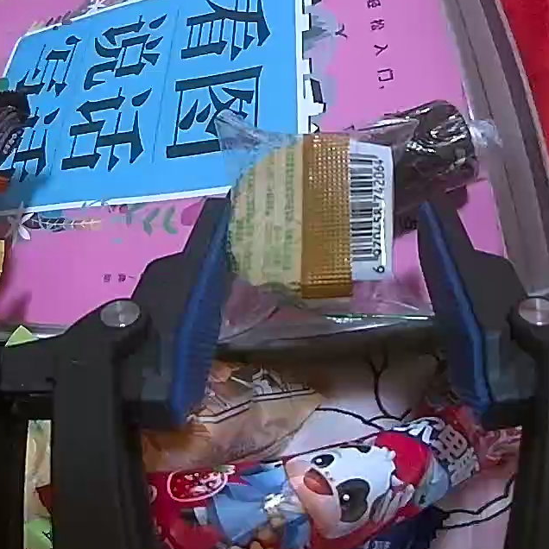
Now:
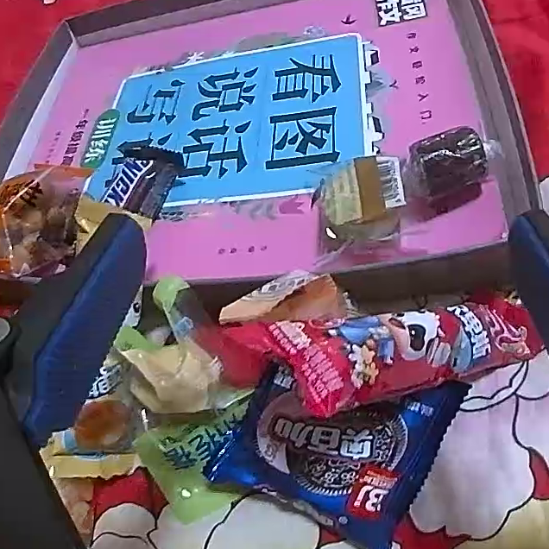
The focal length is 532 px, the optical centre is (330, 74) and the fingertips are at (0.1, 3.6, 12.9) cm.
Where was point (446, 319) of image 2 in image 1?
[406, 453]
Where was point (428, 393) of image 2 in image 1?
[381, 534]
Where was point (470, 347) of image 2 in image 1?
[445, 478]
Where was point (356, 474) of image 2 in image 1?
out of view
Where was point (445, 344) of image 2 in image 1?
[405, 489]
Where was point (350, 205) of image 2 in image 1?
[274, 215]
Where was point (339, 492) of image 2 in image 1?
out of view
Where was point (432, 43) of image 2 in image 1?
out of view
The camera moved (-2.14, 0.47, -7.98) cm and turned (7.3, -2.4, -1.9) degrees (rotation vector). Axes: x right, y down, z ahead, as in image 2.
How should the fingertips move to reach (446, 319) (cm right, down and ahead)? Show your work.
Match in image 1: (406, 453)
Lens distortion: too large to triangulate
Estimated depth ≈ 15.0 cm
Right of the camera ≈ 3.6 cm
Down from the camera ≈ 7.6 cm
Offset = (right, down, depth) - fingertips = (3.6, 7.6, 15.0) - (0.1, 3.6, 12.9) = (3.5, 4.0, 2.1) cm
Between the fingers? no
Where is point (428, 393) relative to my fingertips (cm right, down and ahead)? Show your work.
Match in image 1: (381, 534)
Lens distortion: too large to triangulate
Estimated depth ≈ 15.2 cm
Right of the camera ≈ 3.3 cm
Down from the camera ≈ 10.6 cm
Offset = (right, down, depth) - fingertips = (3.3, 10.6, 15.2) - (0.1, 3.6, 12.9) = (3.2, 7.0, 2.3) cm
Between the fingers? no
